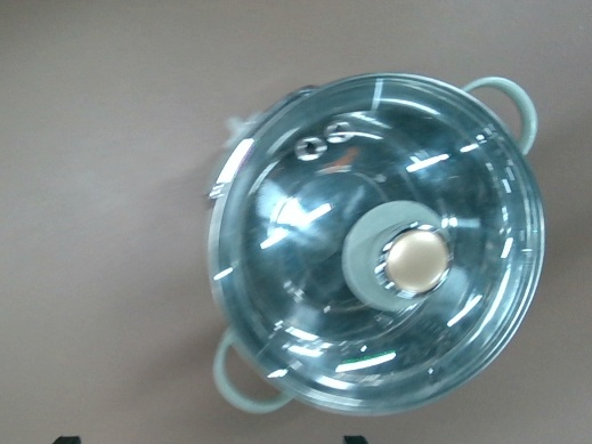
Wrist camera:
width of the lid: 232 mm
